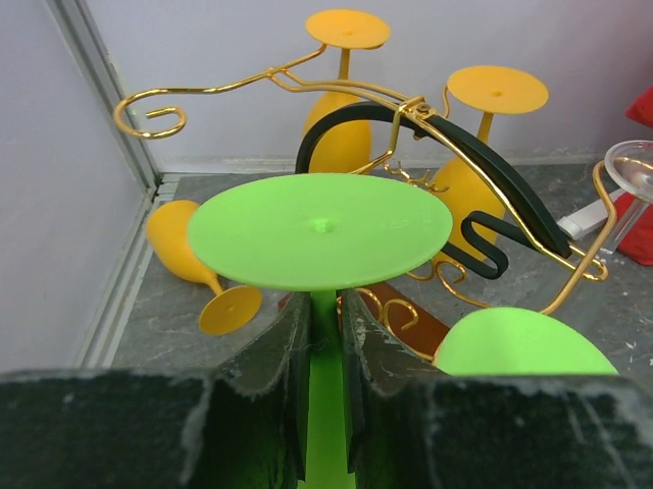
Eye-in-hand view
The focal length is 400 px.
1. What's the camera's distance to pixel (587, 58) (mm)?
534 millimetres
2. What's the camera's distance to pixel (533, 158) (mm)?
655 millimetres
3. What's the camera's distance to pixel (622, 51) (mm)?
527 millimetres
